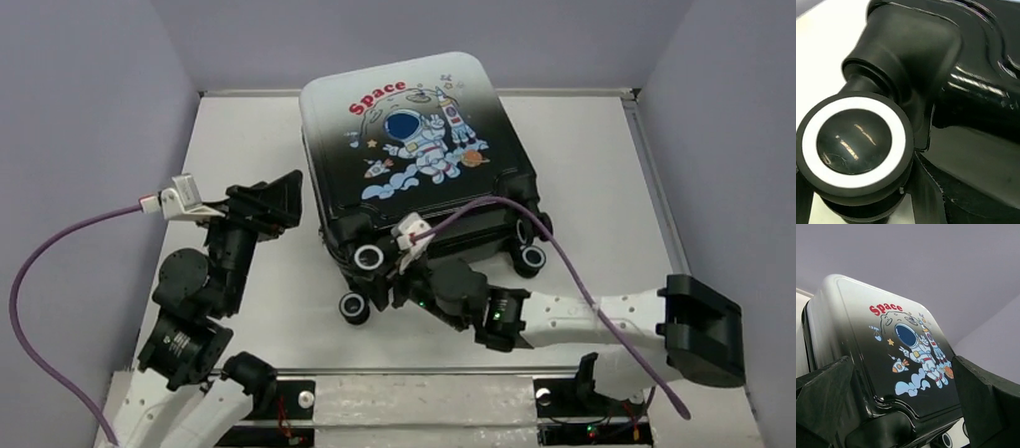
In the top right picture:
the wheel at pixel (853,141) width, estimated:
57 millimeters
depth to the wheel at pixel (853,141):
114 millimeters
